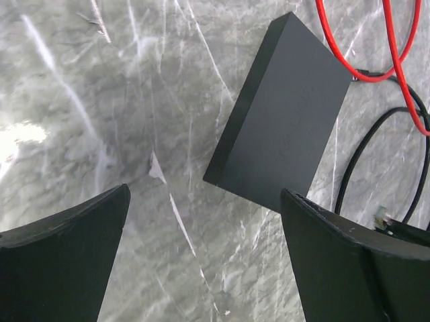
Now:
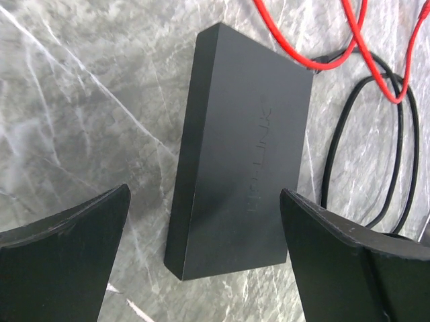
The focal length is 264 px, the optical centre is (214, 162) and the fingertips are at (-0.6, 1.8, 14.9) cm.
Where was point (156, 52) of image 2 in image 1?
[240, 24]
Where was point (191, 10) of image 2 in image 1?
[271, 4]
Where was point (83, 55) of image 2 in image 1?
[195, 9]
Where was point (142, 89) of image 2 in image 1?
[224, 45]
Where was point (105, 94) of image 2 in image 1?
[200, 39]
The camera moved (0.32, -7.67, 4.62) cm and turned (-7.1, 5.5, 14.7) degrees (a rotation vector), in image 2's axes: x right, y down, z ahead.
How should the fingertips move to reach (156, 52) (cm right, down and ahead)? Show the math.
Same point in image 1: (240, 24)
Lens distortion: small
Without the rotation = (240, 24) rotated by (7.1, -5.5, -14.7) degrees = (173, -20)
Disparity in y = -20 - 52 = -72 px
Pixels from centre = -20 - 162 = -182 px
Depth = (focal length × move down - pixels from centre × move ahead) / disparity = (264 × (-7.67) - (-182) × 4.62) / (-72) = (-2024.88 - (-840.84)) / (-72) = -1184.04 / (-72) = 16.4 cm
Right of the camera = (x - centre x) × depth / focal length = (156 - 214) × 16.4 / 264 = -3.6 cm
Down from the camera = (y - centre y) × depth / focal length = (52 - 162) × 16.4 / 264 = -6.8 cm
Offset = (right, down, depth) - fingertips = (-3.6, -6.8, 16.4) - (-0.6, 1.8, 14.9) = (-3.0, -8.6, 1.5) cm
Between the fingers? no
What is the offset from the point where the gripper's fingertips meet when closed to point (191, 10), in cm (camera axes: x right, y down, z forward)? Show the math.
Same point in image 1: (271, 4)
Lens distortion: small
Without the rotation = (271, 4) rotated by (7.1, -5.5, -14.7) degrees = (200, -49)
Disparity in y = -49 - 10 = -59 px
Pixels from centre = -49 - 162 = -211 px
Depth = (focal length × move down - pixels from centre × move ahead) / disparity = (264 × (-7.67) - (-211) × 4.62) / (-59) = (-2024.88 - (-974.82)) / (-59) = -1050.06 / (-59) = 17.8 cm
Right of the camera ≈ -1.5 cm
Down from the camera ≈ -10.4 cm
Offset = (right, down, depth) - fingertips = (-1.5, -10.4, 17.8) - (-0.6, 1.8, 14.9) = (-0.9, -12.2, 2.9) cm
Between the fingers? no
